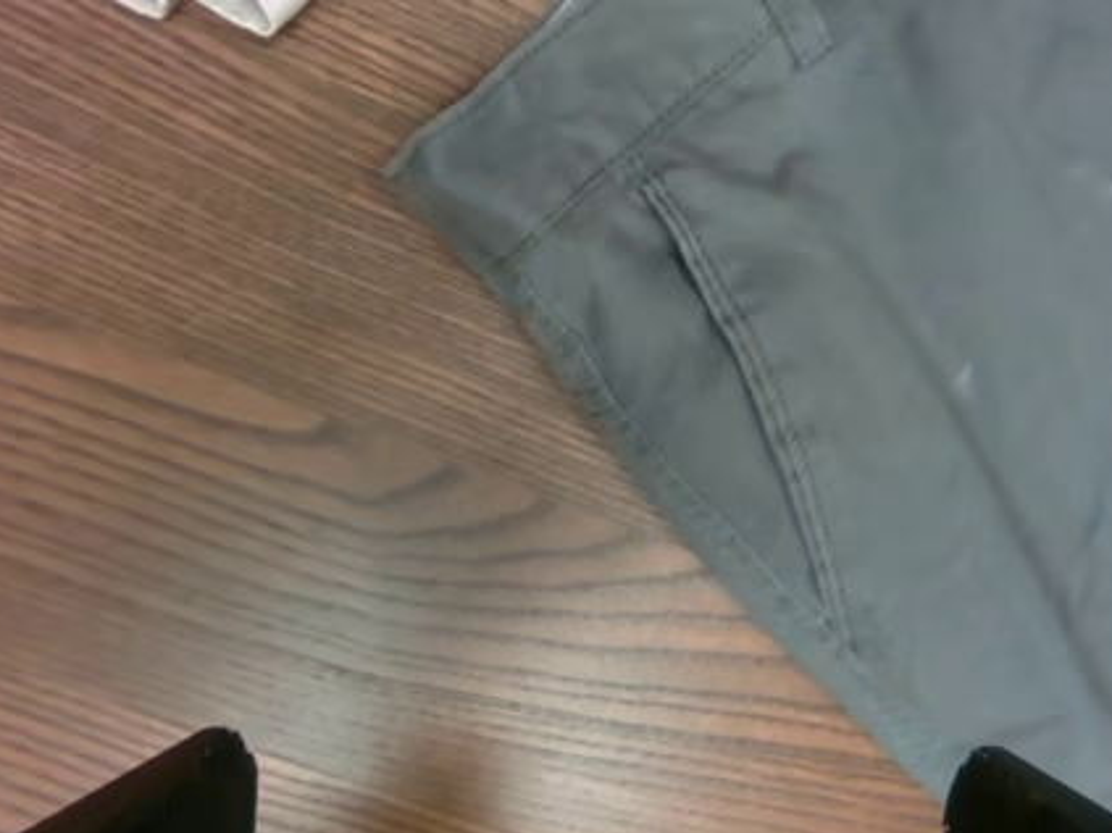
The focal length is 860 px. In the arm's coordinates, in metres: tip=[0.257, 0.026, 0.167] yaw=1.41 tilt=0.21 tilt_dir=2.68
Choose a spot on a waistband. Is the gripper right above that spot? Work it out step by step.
Waistband: pixel (619, 61)
Spot straight below the gripper: (570, 441)
Offset right in the image ≈ 0.014 m
Offset up in the image ≈ 0.109 m
Image right, in the arm's axes = (cos(yaw), sin(yaw)) = (cos(1.41), sin(1.41)) = (0.160, 0.987)
Image up, in the arm's axes = (-sin(yaw), cos(yaw)) = (-0.987, 0.160)
Move = offset right * image right + offset up * image up = 0.014 * (0.160, 0.987) + 0.109 * (-0.987, 0.160) = (-0.105, 0.031) m
New position = tip + move = (0.257, 0.026) + (-0.105, 0.031) = (0.152, 0.057) m
Distance to move = sqrt((-0.105)^2 + 0.031^2) = 0.109 m
Lined up (within 0.02 m)? 0.109 >= 0.02, so no
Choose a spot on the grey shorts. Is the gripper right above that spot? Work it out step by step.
Grey shorts: pixel (963, 271)
Spot straight below the gripper: (570, 441)
Offset right in the image ≈ 0.120 m
Offset up in the image ≈ 0.053 m
Image right, in the arm's axes = (cos(yaw), sin(yaw)) = (cos(1.41), sin(1.41)) = (0.160, 0.987)
Image up, in the arm's axes = (-sin(yaw), cos(yaw)) = (-0.987, 0.160)
Move = offset right * image right + offset up * image up = 0.120 * (0.160, 0.987) + 0.053 * (-0.987, 0.160) = (-0.033, 0.127) m
New position = tip + move = (0.257, 0.026) + (-0.033, 0.127) = (0.224, 0.153) m
Distance to move = sqrt((-0.033)^2 + 0.127^2) = 0.131 m
Lined up (within 0.02 m)? 0.131 >= 0.02, so no
